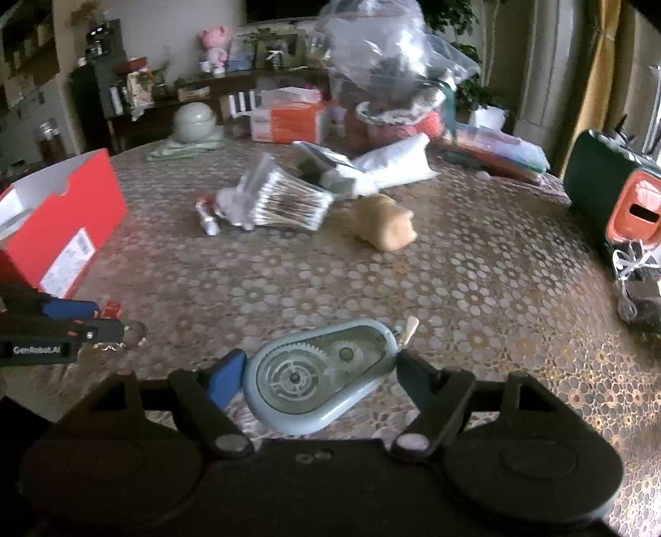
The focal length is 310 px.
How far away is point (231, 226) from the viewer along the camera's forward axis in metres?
0.34

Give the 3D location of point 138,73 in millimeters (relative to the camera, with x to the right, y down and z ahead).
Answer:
(-1410, -1583, 1621)

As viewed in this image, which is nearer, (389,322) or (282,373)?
(282,373)

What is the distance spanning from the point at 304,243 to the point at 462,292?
6.47 inches

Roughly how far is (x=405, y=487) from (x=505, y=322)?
24.4cm

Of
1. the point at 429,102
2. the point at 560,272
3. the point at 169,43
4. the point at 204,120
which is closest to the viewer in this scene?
the point at 560,272

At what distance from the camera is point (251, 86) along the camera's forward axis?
1.62 m

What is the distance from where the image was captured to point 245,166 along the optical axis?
45.9 cm

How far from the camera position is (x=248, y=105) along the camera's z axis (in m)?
1.72

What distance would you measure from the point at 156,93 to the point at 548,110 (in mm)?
2614

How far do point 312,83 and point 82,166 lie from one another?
160.9 cm

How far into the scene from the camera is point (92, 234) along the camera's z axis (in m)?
0.30

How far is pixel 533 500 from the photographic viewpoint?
0.03 m

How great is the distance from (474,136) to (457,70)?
13.9cm

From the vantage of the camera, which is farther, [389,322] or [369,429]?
[389,322]

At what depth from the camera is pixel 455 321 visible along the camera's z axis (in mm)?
242

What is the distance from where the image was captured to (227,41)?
154.2cm

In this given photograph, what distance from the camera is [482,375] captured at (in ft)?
0.67

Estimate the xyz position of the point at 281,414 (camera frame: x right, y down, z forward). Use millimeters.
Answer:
(-17, 54, 117)

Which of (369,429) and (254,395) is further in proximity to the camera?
(369,429)

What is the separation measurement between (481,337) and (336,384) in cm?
15.9

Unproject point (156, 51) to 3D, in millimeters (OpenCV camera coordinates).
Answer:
(-1323, -1815, 1646)

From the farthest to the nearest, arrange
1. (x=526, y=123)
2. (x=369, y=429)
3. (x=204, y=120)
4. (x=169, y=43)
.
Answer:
(x=169, y=43), (x=526, y=123), (x=204, y=120), (x=369, y=429)
